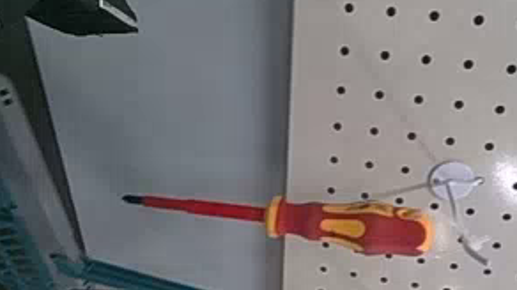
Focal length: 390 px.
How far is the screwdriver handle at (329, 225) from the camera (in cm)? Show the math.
True size: about 9.8 cm
Edge pixels: (265, 222), (432, 231)
Size in the image = sqrt((432 - 265)^2 + (231 - 222)^2) = 167 px
Depth = focal length * true size / size in the image = 390 * 9.8 / 167 = 22.9 cm
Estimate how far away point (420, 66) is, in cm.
27.2
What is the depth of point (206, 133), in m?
0.362
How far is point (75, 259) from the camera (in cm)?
23.9
